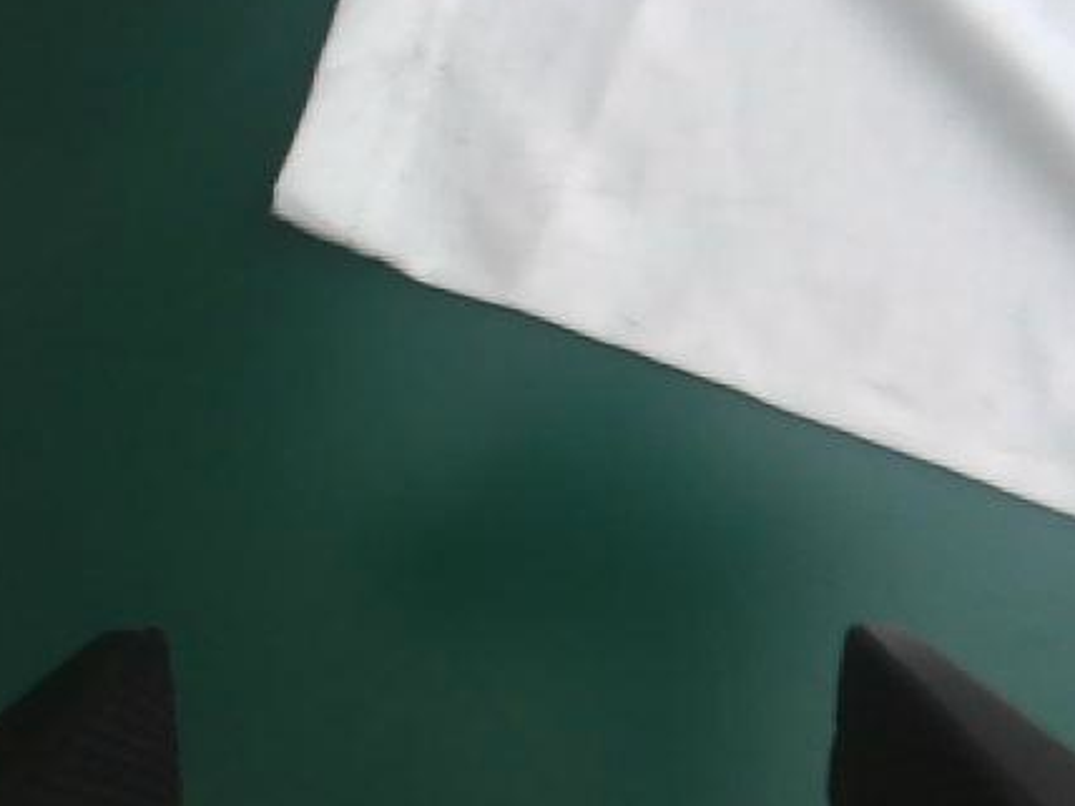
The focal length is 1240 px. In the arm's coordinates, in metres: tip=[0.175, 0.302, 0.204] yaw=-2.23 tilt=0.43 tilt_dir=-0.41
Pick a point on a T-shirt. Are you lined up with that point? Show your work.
T-shirt: at (812, 149)
Spot straight below the gripper: (551, 594)
Offset right in the picture ≈ 0.047 m
Offset up in the picture ≈ 0.083 m
Picture right, in the arm's axes = (cos(yaw), sin(yaw)) = (cos(-2.23), sin(-2.23)) = (-0.612, -0.790)
Picture up, in the arm's axes = (-sin(yaw), cos(yaw)) = (0.790, -0.612)
Move = offset right × picture right + offset up × picture up = 0.047 × (-0.612, -0.790) + 0.083 × (0.790, -0.612) = (0.037, -0.088) m
New position = tip + move = (0.175, 0.302) + (0.037, -0.088) = (0.212, 0.214) m
Distance to move = √(0.037² + (-0.088)²) = 0.095 m
Lined up (within 0.02 m)? 0.095 ≥ 0.02, so no
